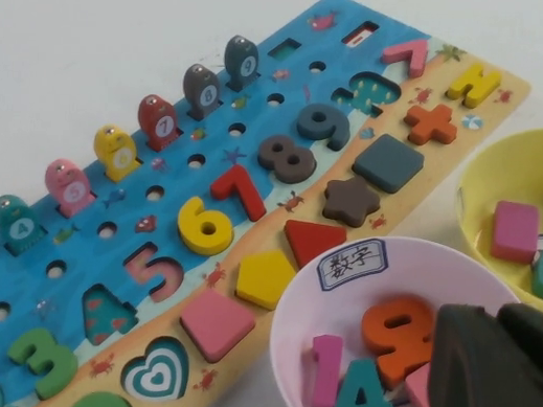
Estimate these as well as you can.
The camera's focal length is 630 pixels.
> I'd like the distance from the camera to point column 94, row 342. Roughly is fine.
33 cm.
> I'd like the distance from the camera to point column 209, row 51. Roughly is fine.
49 cm.
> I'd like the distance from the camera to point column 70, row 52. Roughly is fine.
49 cm.
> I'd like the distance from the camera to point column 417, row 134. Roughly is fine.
42 cm.
